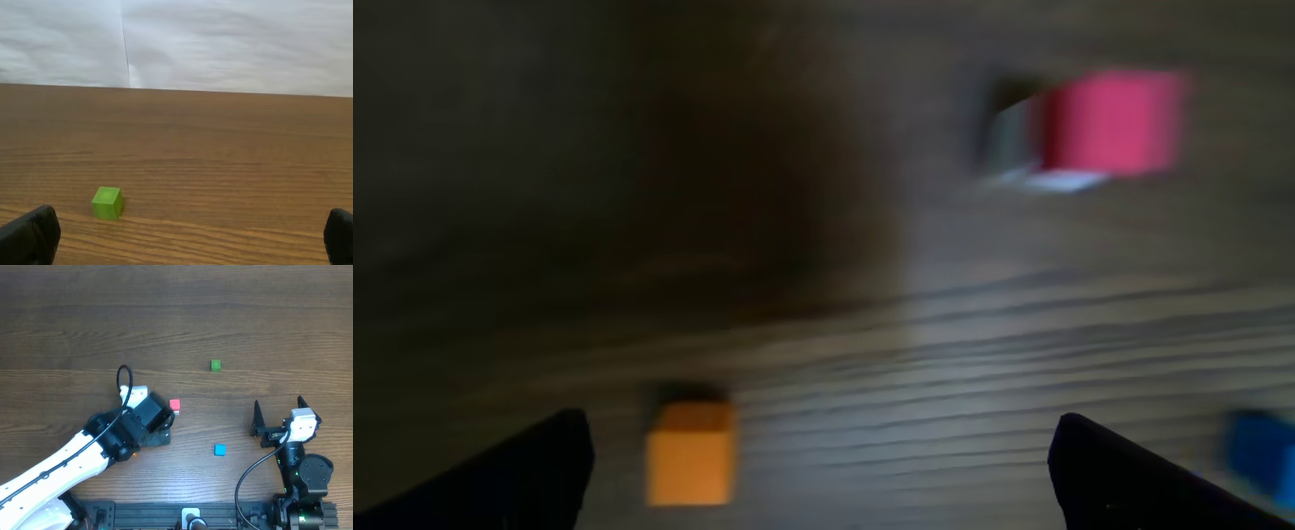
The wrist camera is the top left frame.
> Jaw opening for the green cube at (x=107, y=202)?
About 3.6 cm.
